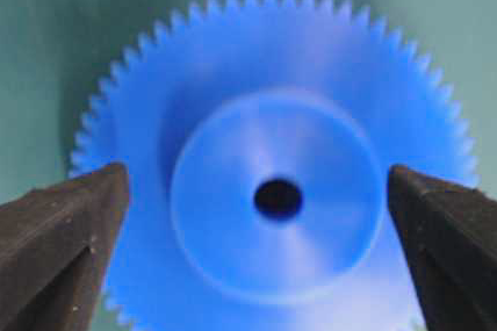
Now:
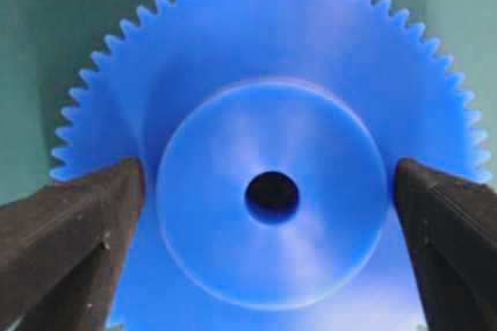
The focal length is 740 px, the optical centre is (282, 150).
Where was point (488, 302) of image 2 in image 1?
on the gripper
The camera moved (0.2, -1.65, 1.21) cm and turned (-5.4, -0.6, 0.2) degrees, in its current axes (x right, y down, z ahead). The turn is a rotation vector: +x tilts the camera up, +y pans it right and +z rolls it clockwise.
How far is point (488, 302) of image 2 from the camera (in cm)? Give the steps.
Match in image 1: it moves with the camera, so can't triangulate
Depth by eye ≈ 11.1 cm
